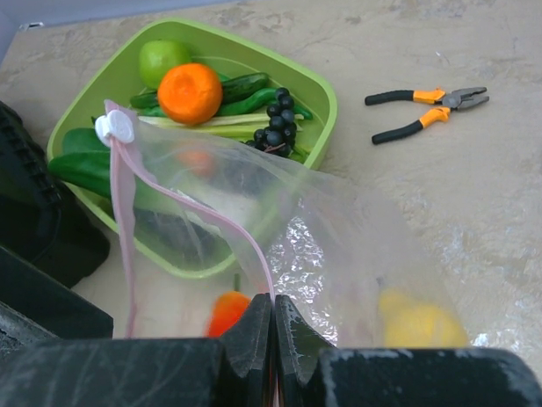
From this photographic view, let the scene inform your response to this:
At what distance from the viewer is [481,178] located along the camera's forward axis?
420mm

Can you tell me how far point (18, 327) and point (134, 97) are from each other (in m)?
0.552

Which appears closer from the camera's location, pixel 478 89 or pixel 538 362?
pixel 538 362

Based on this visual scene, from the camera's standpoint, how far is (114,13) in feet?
2.405

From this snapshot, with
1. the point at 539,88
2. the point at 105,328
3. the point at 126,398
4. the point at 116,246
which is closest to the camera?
the point at 126,398

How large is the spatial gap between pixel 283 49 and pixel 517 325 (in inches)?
18.32

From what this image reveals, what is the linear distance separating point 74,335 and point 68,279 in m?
0.373

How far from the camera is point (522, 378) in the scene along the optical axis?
0.103ft

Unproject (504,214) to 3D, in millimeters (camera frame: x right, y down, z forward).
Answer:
(250, 11, 399)

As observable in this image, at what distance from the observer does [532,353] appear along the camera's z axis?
1.140ft

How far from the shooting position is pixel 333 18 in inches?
22.44

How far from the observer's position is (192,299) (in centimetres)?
44.5

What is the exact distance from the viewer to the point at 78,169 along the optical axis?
0.414m

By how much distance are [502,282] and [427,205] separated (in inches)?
4.27

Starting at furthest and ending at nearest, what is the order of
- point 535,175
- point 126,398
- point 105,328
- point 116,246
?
point 116,246
point 535,175
point 105,328
point 126,398

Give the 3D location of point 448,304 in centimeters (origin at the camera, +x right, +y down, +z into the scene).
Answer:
(18.0, 10.3, 38.0)

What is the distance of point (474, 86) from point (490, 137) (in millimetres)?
74

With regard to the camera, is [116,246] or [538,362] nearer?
[538,362]

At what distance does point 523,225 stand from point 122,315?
47.9 cm

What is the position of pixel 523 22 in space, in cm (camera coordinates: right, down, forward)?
(32.2, -23.1, 47.6)

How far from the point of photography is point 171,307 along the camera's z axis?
44.8cm

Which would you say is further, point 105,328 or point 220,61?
point 220,61

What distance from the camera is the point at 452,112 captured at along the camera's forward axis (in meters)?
0.458
